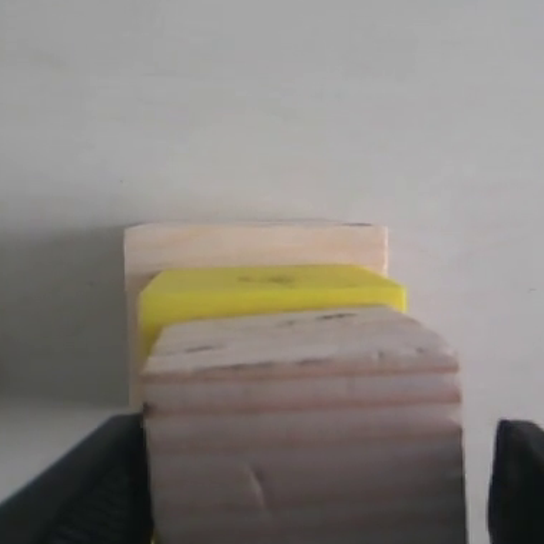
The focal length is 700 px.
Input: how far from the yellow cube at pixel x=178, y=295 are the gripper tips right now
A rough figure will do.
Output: about 6cm
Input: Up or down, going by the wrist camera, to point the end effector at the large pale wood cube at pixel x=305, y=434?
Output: up
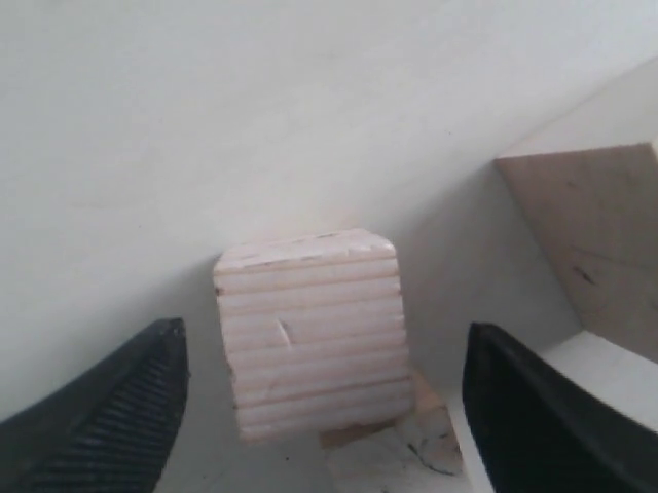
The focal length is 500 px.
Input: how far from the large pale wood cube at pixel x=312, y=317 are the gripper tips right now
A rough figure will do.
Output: about 2cm
